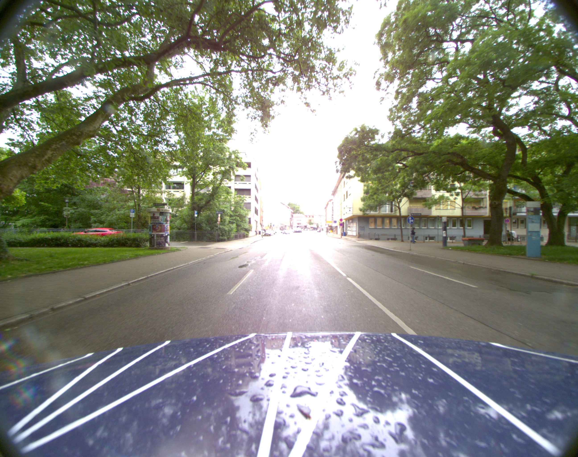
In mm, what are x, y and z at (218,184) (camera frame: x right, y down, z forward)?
(-8797, -5681, 24909)

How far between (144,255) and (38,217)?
24.2 metres

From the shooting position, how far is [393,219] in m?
34.3

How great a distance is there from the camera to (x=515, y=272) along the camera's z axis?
25.6 feet

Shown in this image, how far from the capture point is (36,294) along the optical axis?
16.9ft

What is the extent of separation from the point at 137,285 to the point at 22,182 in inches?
243

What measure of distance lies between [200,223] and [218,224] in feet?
6.67

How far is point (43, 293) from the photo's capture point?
522 centimetres

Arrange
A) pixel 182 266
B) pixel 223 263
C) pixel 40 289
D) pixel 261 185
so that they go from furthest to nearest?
pixel 261 185, pixel 223 263, pixel 182 266, pixel 40 289

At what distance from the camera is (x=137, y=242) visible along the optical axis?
15.8 metres

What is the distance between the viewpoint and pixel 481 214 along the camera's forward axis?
108 feet

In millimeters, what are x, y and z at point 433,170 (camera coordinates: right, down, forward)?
(11956, -5024, 16926)

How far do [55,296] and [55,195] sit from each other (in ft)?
94.1

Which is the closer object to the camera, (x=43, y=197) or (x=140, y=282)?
(x=140, y=282)

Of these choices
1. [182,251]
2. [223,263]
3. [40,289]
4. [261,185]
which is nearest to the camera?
[40,289]

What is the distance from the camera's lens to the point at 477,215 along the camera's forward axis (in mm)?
33568

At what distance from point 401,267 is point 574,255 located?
9082mm

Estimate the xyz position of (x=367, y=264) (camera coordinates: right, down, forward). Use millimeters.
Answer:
(3659, 1588, 9573)

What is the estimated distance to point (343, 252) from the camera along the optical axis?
14675mm

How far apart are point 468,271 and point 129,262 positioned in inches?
595

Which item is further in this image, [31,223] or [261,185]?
[261,185]

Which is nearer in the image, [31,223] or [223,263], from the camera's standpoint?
[223,263]

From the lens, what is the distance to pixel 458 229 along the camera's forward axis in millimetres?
34447
